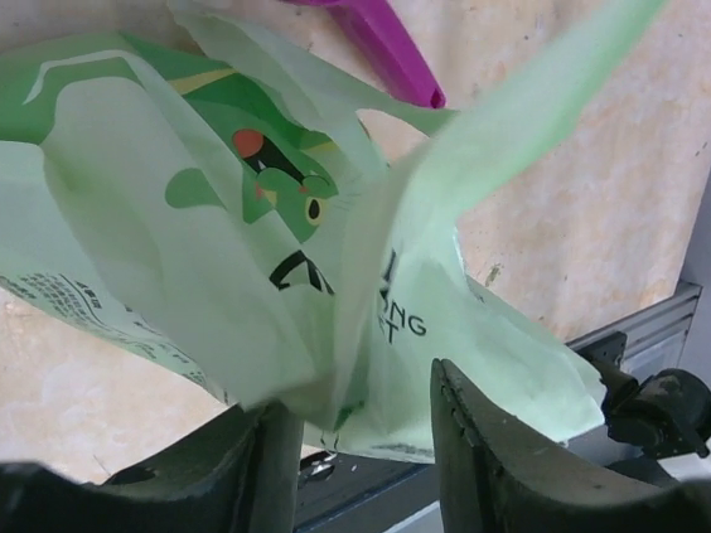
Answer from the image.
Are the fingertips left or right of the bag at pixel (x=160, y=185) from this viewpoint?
right
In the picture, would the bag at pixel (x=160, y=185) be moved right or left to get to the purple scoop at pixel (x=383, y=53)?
right
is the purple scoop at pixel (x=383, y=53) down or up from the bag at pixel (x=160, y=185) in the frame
up
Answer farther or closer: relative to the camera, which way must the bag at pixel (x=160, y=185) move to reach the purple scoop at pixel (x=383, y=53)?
farther
